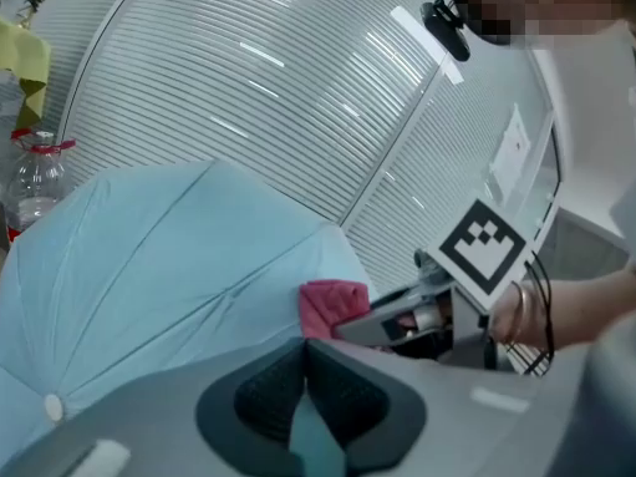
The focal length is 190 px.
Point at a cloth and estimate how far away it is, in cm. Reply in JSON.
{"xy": [326, 304], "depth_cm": 18.2}
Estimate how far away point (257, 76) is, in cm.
44.5
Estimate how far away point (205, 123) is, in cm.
47.8
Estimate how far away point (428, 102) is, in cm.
53.0
